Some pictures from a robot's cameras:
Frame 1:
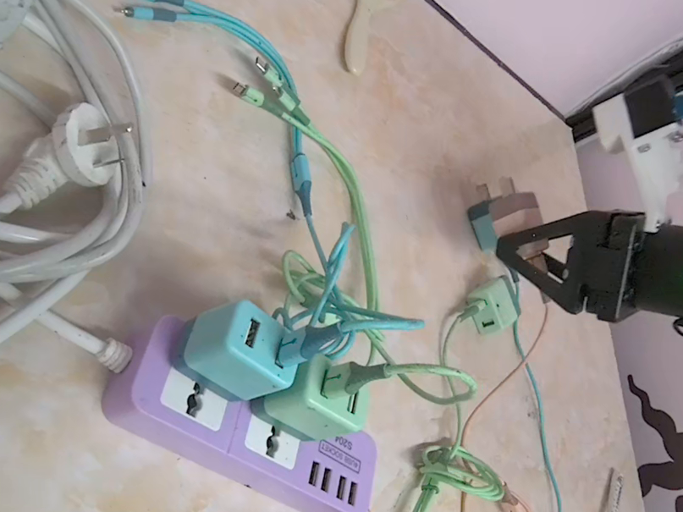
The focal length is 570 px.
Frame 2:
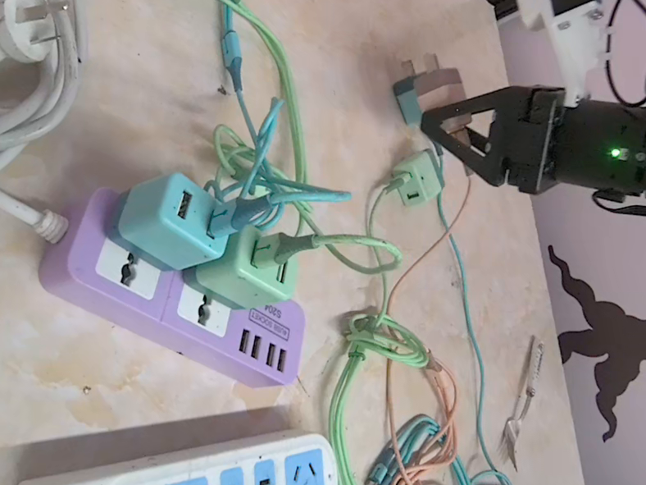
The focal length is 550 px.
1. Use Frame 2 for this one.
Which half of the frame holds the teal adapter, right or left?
Left
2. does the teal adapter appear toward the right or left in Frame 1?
Left
